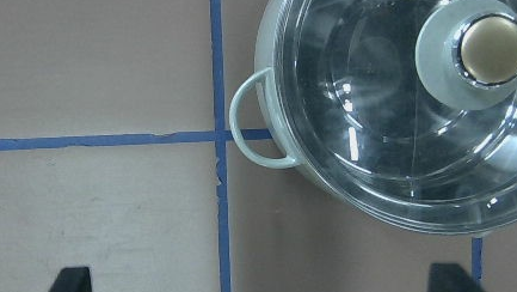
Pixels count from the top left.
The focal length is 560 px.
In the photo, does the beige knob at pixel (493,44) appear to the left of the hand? no
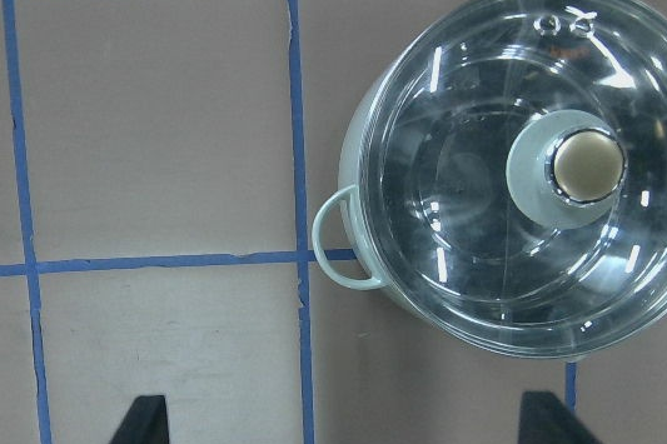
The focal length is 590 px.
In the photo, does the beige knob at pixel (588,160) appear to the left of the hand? no
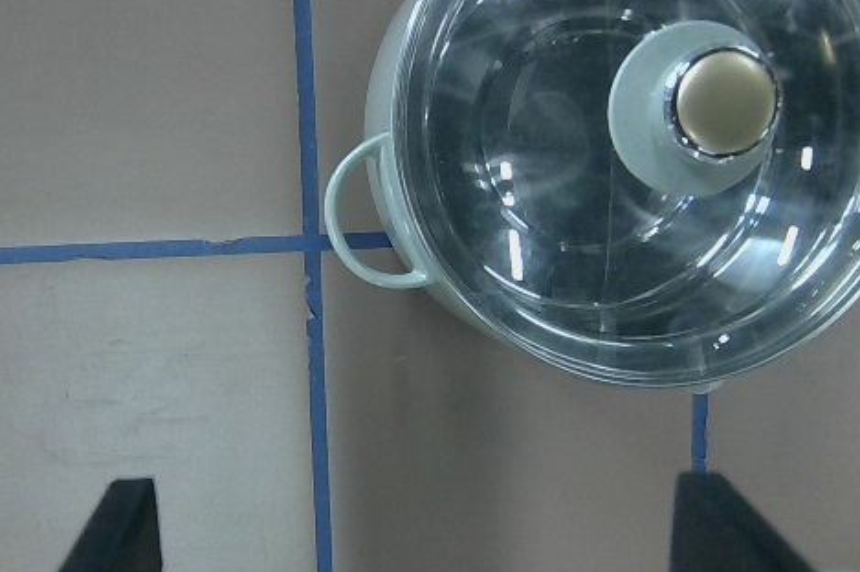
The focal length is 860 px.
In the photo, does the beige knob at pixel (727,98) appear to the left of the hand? no
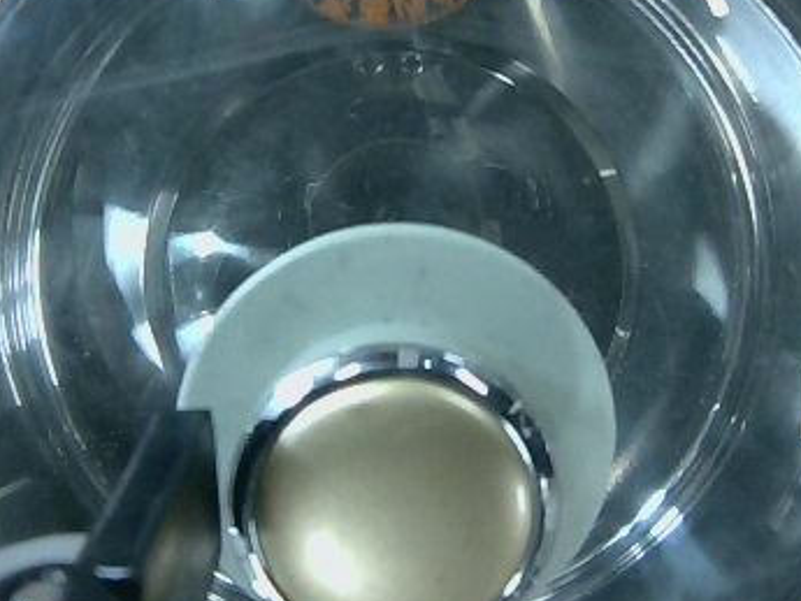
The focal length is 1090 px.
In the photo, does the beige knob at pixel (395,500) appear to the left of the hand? yes
